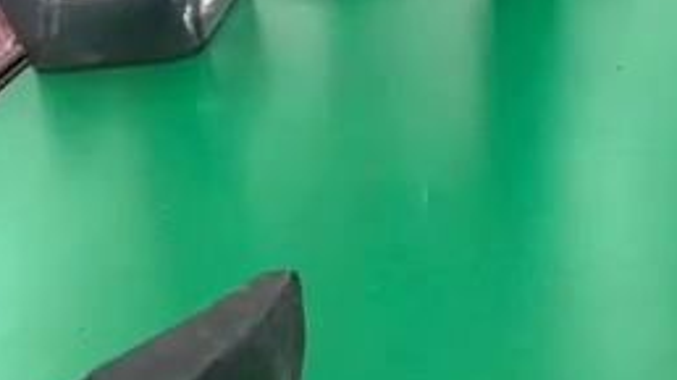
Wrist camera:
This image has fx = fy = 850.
Seen from the camera, pixel x=471, y=336 lies at a depth of 33.0 centimetres.
Looking through the camera, pixel x=471, y=300 is about 34.9 centimetres away.
Relative to the camera, pixel x=408, y=323 sits at a depth of 34.5 centimetres.
Pixel x=150, y=100 appears at a camera distance of 58.5 centimetres.
